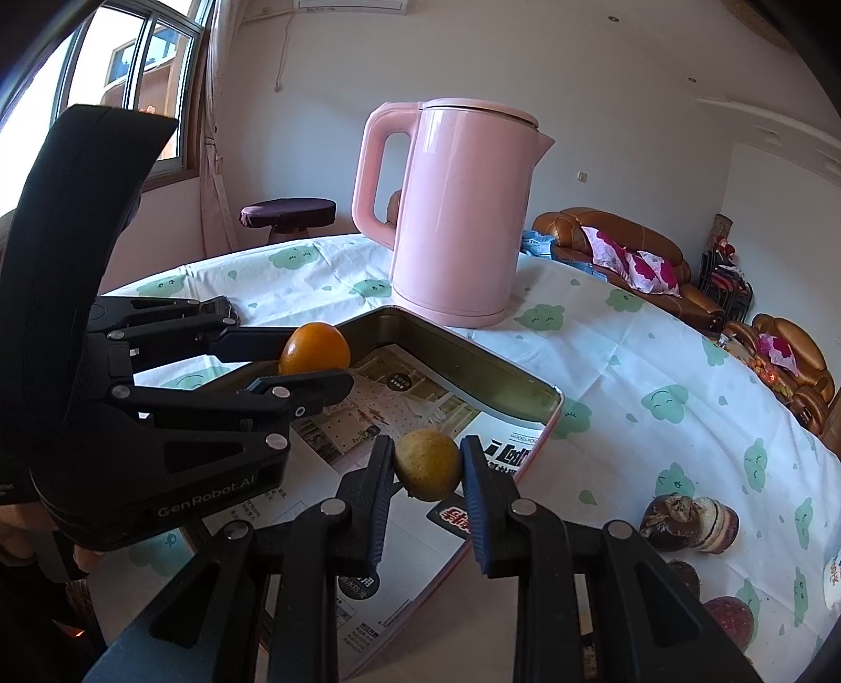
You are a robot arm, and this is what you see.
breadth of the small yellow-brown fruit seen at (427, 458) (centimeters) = 2.3
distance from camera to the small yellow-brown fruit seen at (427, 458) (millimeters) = 105
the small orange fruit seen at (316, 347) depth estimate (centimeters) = 14.8
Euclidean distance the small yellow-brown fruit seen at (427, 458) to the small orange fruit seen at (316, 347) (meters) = 0.078
